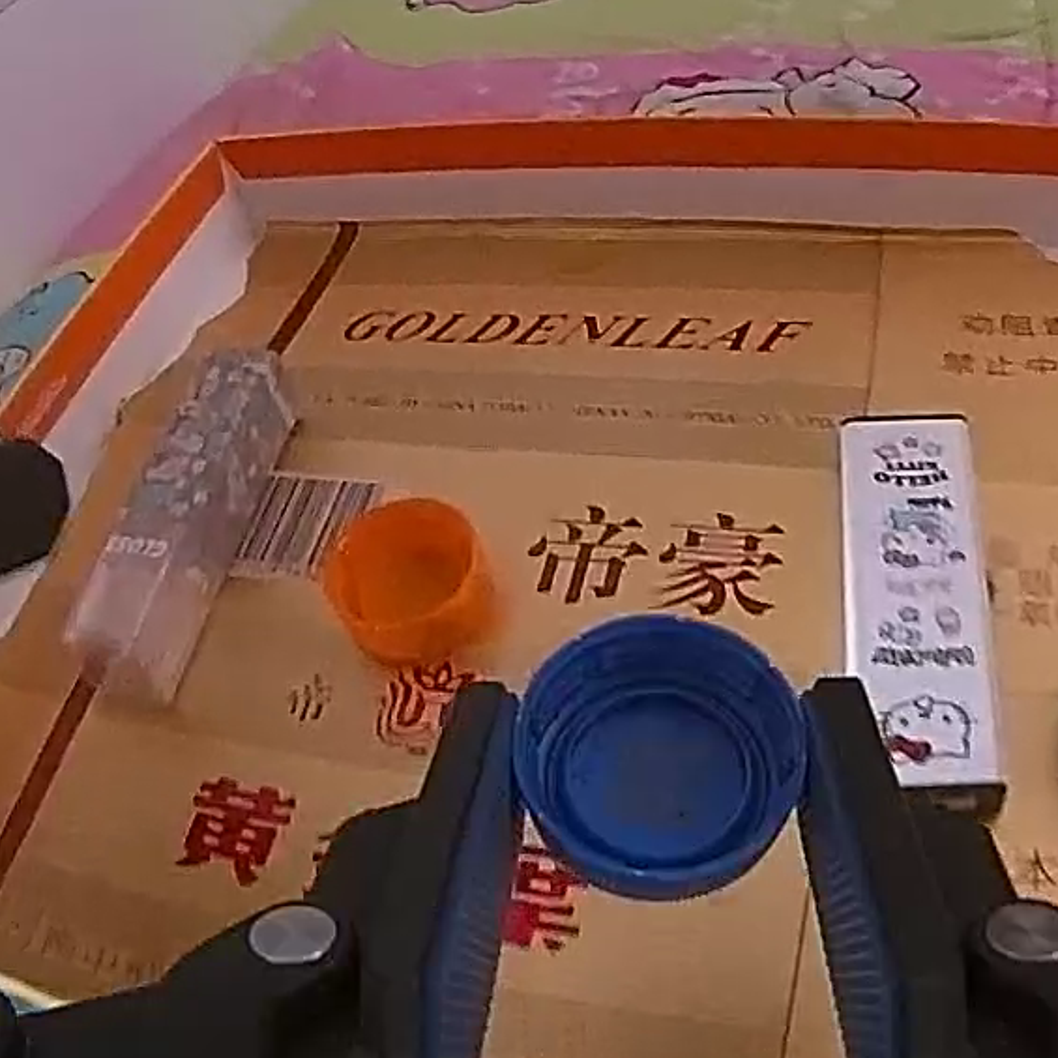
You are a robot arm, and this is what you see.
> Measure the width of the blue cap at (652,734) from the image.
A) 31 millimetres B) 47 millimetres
A
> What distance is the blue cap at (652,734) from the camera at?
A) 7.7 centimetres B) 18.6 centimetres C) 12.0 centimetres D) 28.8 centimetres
C
